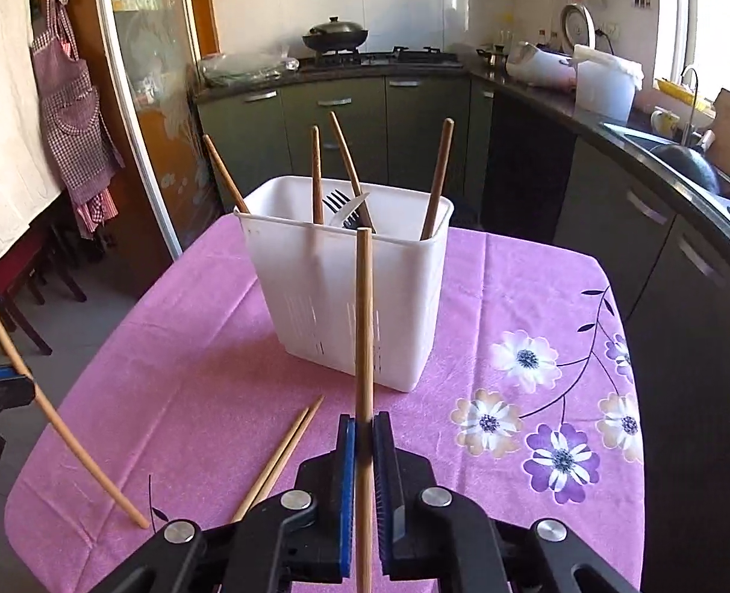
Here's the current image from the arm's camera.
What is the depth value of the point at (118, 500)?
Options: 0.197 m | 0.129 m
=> 0.197 m
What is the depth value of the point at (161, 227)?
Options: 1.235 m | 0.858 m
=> 1.235 m
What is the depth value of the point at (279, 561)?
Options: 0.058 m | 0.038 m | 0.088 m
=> 0.058 m
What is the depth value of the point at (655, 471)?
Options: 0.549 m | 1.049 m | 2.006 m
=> 0.549 m
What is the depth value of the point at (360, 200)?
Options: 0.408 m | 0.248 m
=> 0.248 m
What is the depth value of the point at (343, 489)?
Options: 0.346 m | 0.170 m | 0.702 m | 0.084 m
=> 0.084 m
